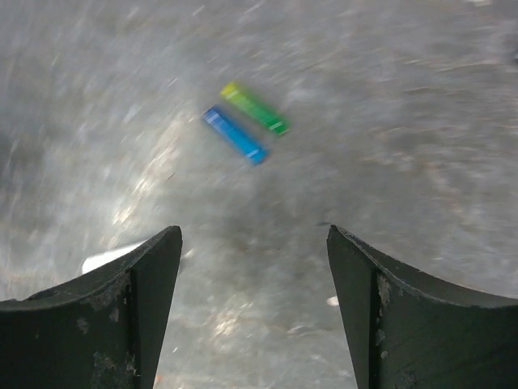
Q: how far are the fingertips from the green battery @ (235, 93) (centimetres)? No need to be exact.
8 cm

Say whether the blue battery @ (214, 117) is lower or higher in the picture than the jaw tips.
higher

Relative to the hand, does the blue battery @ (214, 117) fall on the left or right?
left

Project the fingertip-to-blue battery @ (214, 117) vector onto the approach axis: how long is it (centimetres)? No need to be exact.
7 cm

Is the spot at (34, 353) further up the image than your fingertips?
no

